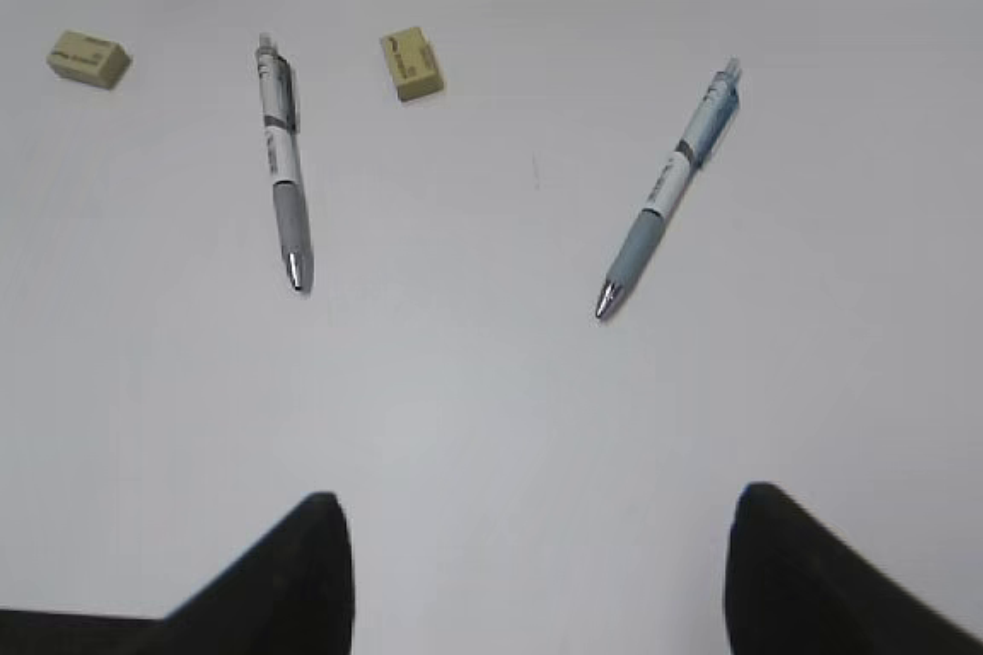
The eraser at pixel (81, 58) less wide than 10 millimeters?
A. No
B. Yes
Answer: A
